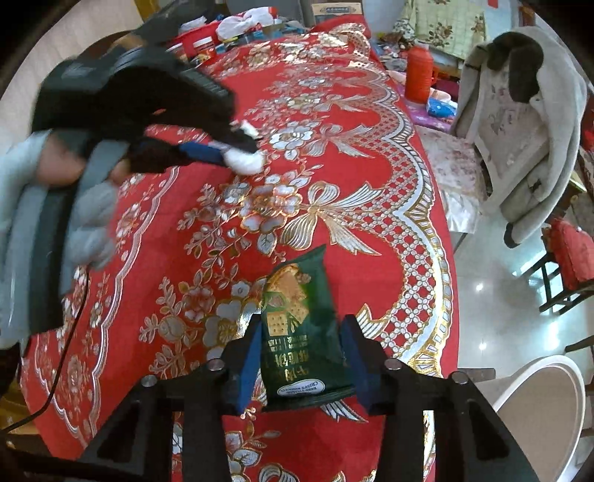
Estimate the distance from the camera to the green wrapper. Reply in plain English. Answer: Looking through the camera, the green wrapper is about 9.5 centimeters away.
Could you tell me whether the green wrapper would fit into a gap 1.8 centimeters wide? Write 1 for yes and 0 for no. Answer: 0
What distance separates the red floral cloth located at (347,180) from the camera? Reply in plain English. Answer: The distance between the lens and the red floral cloth located at (347,180) is 17.7 centimeters.
